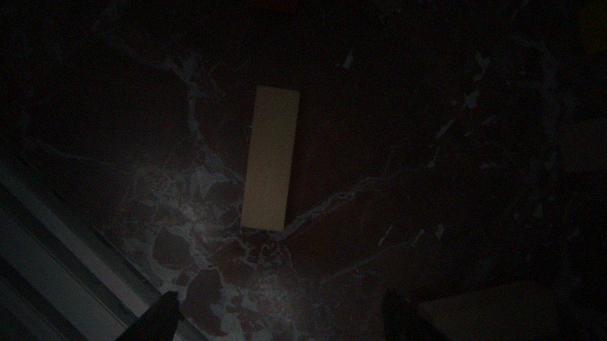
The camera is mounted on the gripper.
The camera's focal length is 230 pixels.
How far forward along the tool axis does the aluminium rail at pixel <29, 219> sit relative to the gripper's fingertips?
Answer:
2.1 inches
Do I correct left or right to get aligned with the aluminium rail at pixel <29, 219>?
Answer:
Left
